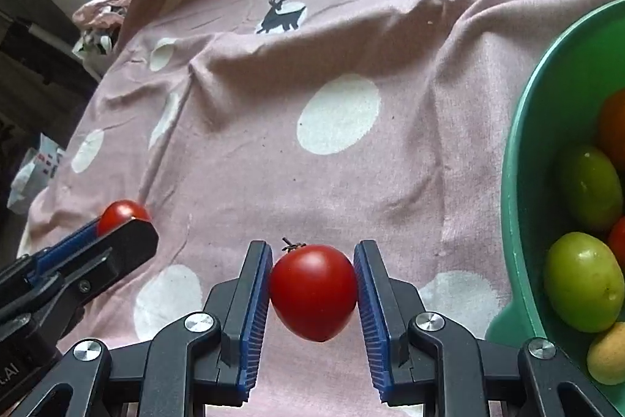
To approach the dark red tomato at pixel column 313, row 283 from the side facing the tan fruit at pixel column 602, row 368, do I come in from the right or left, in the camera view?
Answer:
right
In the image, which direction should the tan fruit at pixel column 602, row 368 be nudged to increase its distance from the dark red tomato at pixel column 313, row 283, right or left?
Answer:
right
